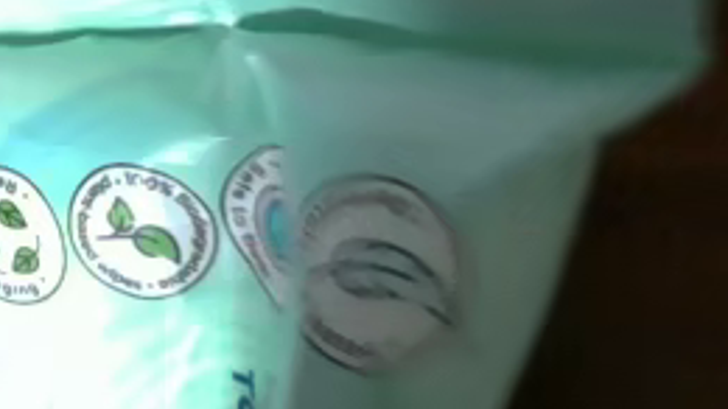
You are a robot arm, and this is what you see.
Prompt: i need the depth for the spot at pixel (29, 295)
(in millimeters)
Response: 96 mm

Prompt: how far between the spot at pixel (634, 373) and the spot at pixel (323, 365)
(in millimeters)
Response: 36 mm

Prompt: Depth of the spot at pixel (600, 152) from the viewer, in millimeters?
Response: 94 mm

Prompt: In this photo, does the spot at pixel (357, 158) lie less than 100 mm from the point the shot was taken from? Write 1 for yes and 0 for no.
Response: 1

